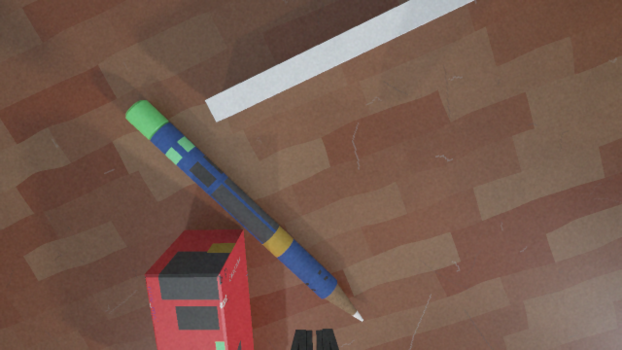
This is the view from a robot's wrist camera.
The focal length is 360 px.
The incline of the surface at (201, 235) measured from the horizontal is 90°.
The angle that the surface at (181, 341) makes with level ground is 0°.
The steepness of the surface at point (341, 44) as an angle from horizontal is 0°.
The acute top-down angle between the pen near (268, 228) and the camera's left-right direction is 46°.
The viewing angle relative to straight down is 16°.
